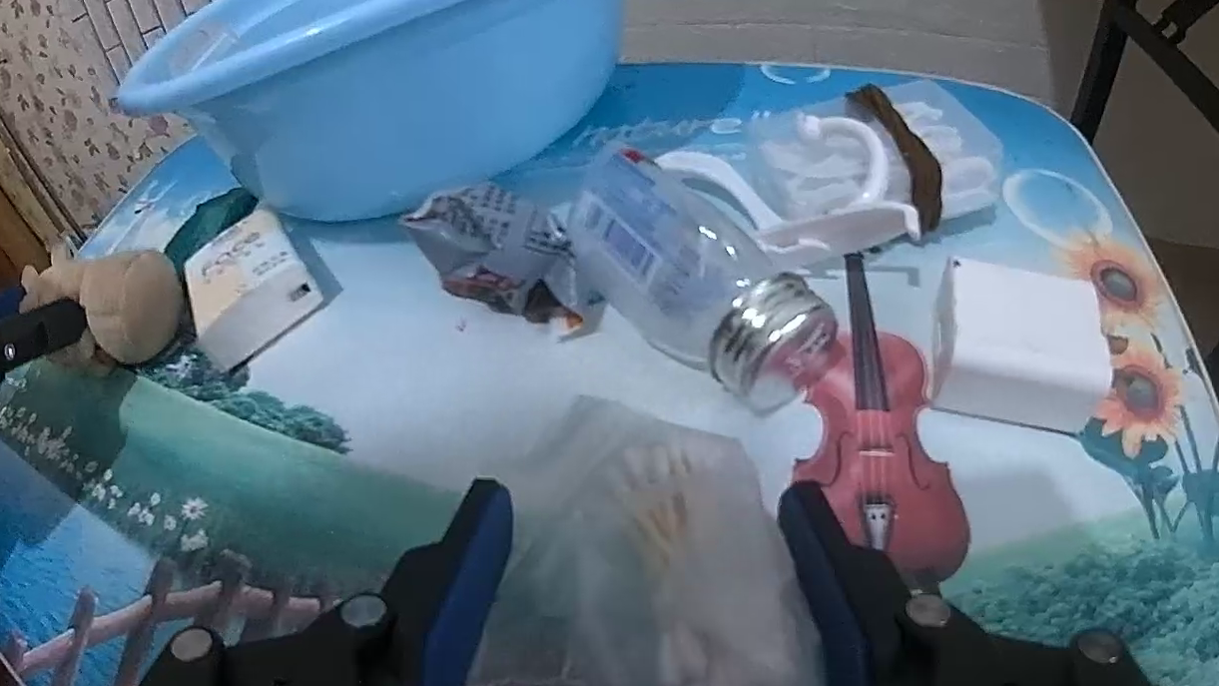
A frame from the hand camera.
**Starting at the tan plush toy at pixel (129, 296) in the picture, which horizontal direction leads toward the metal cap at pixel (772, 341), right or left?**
Right

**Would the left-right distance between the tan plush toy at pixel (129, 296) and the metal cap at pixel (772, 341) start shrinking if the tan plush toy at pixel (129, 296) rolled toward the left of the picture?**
No

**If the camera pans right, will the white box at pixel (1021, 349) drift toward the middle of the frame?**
Yes

